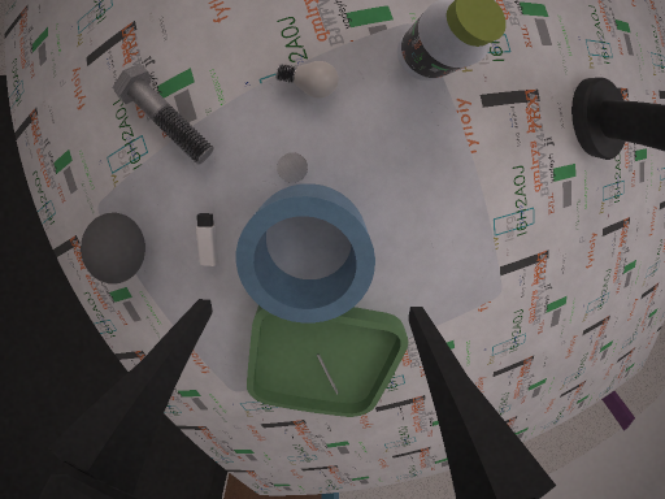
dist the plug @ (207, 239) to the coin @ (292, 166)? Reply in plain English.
A string stretched from the plug @ (207, 239) to the coin @ (292, 166) would measure 9.8 centimetres.
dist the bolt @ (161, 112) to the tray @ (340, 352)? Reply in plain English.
A string stretched from the bolt @ (161, 112) to the tray @ (340, 352) would measure 28.9 centimetres.
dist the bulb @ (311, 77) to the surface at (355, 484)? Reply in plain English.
A string stretched from the bulb @ (311, 77) to the surface at (355, 484) would measure 68.3 centimetres.
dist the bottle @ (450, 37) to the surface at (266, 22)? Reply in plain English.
A string stretched from the bottle @ (450, 37) to the surface at (266, 22) would measure 14.8 centimetres.
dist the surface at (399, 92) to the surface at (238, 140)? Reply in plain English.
A string stretched from the surface at (399, 92) to the surface at (238, 140) would measure 13.6 centimetres.
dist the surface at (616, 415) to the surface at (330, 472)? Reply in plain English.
A string stretched from the surface at (616, 415) to the surface at (330, 472) would measure 204.8 centimetres.
